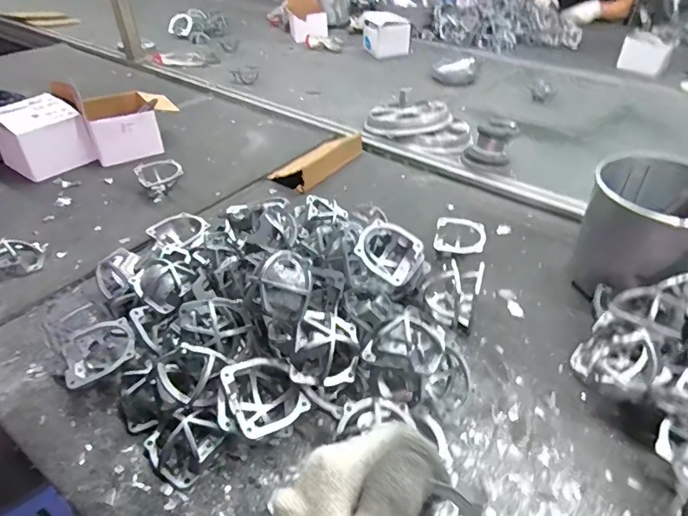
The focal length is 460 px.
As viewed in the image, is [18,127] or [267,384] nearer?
[267,384]

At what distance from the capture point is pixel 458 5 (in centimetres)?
182.3

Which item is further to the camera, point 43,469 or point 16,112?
point 16,112

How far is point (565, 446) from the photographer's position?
0.507m

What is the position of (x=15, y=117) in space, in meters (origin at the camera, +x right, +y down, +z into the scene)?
(-0.629, -0.269, 0.910)

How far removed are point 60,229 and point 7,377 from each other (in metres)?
0.320

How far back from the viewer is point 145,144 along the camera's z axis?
1000 mm

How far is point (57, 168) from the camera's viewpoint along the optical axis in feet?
3.244

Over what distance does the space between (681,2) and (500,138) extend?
1.835m

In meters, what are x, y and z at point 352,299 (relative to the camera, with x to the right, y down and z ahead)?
(0.012, 0.053, 0.595)

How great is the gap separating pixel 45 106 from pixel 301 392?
2.683 feet

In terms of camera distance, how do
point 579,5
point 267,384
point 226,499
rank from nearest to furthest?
point 226,499 → point 267,384 → point 579,5

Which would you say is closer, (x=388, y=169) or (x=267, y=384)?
(x=267, y=384)

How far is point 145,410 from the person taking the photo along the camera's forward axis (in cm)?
53.5

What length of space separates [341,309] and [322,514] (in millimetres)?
335

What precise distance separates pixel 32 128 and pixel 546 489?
1.044 meters

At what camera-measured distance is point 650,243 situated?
59.8 centimetres

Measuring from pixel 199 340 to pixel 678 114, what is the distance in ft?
4.522

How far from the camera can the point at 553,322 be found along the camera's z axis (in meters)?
0.657

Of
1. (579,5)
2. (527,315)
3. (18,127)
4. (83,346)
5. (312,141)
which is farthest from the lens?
(579,5)

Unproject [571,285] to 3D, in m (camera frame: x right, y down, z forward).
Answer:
(0.357, 0.042, 0.712)

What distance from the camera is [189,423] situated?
48.6 cm

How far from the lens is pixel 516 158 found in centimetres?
109.3
